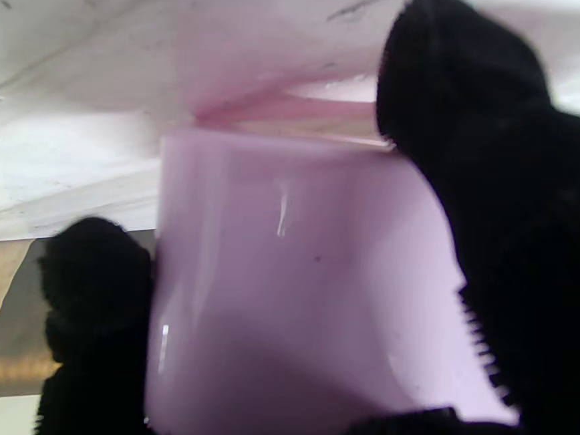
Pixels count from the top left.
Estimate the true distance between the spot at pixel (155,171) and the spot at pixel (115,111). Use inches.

3.0 inches

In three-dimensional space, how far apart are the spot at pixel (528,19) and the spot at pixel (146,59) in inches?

4.4 inches

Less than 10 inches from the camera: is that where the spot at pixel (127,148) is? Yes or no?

yes

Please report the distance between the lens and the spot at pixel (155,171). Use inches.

8.3 inches

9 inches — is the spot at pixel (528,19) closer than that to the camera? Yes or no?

yes

